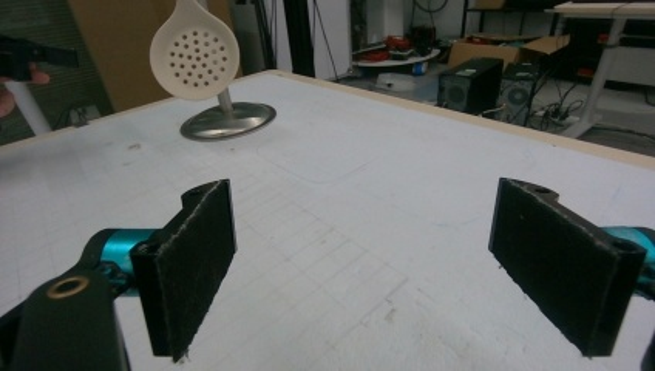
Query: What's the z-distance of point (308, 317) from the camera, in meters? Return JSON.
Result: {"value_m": 0.214}
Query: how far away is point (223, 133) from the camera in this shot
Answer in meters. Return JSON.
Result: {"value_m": 0.475}
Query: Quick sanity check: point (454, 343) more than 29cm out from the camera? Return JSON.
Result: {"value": false}
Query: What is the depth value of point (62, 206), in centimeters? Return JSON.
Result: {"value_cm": 35.6}
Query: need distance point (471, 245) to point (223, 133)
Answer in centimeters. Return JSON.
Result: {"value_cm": 35.9}
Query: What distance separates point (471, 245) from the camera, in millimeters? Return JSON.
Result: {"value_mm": 255}
